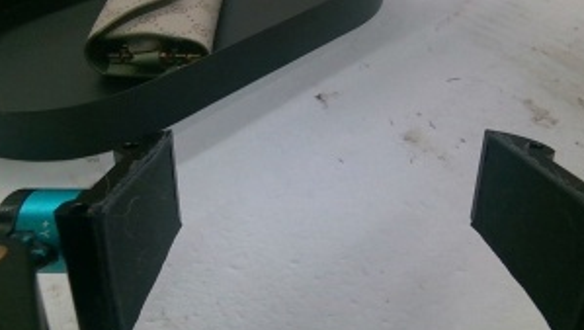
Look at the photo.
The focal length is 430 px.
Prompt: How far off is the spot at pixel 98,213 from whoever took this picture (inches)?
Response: about 2.8 in

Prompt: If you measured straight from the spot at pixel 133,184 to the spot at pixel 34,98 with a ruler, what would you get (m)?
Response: about 0.171 m

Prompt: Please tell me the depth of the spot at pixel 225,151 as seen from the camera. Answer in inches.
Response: about 7.8 in

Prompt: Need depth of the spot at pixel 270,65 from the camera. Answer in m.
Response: about 0.235 m

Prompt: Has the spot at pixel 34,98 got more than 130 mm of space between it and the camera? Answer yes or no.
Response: yes

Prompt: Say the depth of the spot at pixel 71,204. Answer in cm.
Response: about 7.4 cm

